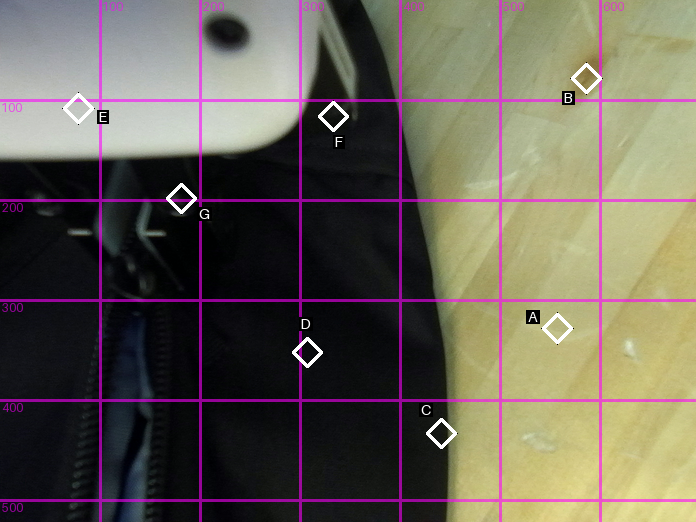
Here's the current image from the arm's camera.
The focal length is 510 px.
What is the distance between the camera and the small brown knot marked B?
~20.8 cm.

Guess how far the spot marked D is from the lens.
~20.0 cm.

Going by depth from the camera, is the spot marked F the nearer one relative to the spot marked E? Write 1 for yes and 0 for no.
0

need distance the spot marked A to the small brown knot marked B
~10.7 cm.

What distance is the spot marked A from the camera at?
~18.3 cm.

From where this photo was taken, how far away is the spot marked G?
~12.2 cm.

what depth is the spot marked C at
~19.1 cm.

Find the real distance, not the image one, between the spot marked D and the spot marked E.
~13.5 cm.

